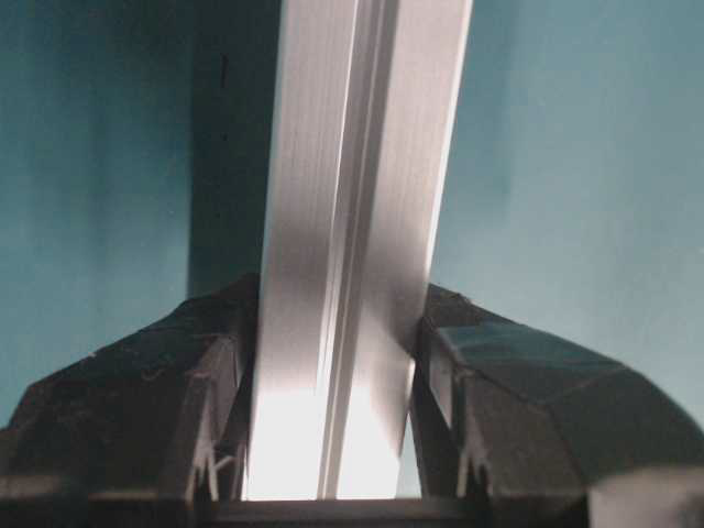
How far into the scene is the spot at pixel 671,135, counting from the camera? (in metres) About 0.167 m.
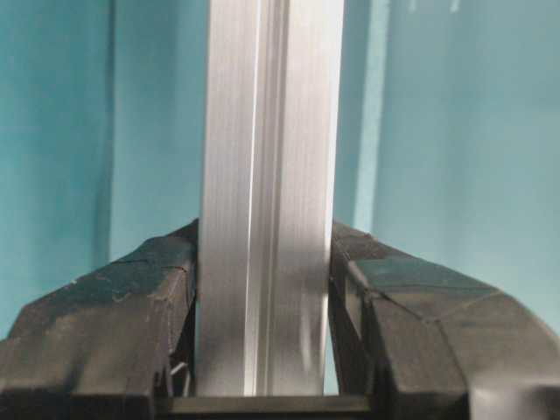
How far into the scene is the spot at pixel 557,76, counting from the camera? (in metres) About 0.396 m.
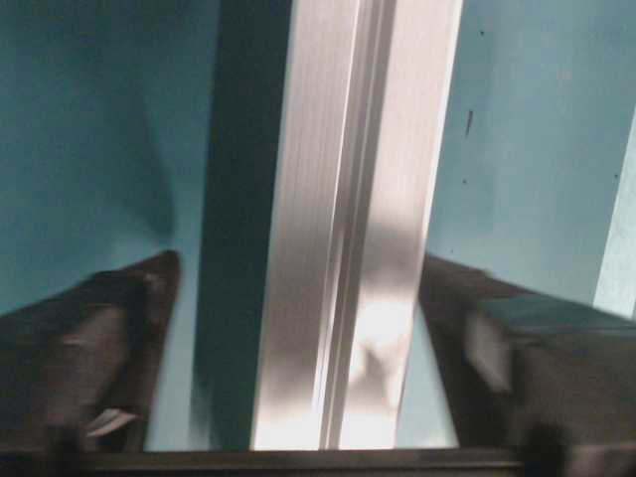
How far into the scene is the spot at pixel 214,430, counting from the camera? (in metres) About 0.184 m.
